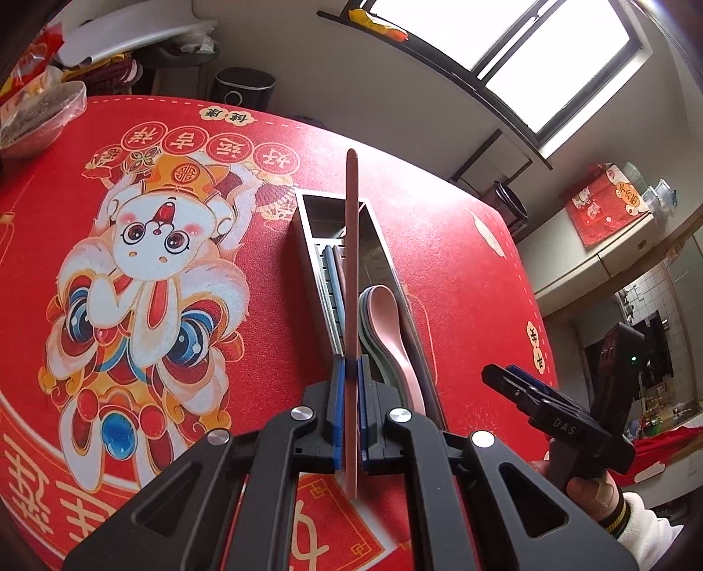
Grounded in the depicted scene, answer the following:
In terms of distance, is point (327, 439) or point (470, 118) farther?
point (470, 118)

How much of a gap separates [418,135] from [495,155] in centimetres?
48.3

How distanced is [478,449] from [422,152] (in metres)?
1.429

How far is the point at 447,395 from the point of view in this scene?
29.1 centimetres

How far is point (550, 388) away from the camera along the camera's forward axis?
21.6 cm

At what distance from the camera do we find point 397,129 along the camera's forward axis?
1.100 meters

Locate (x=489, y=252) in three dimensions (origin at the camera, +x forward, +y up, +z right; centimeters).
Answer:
(50.6, 8.3, 29.2)

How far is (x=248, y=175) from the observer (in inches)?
12.16

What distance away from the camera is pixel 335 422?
0.251 feet

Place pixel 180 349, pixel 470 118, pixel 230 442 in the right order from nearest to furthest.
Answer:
pixel 230 442 < pixel 180 349 < pixel 470 118

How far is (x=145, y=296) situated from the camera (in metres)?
0.191

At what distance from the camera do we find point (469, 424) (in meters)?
0.285

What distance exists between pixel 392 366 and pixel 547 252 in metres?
1.803

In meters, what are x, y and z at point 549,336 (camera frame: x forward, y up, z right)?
(2.136, -0.436, 1.994)

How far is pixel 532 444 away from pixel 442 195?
510 mm

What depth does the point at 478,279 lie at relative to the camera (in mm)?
435
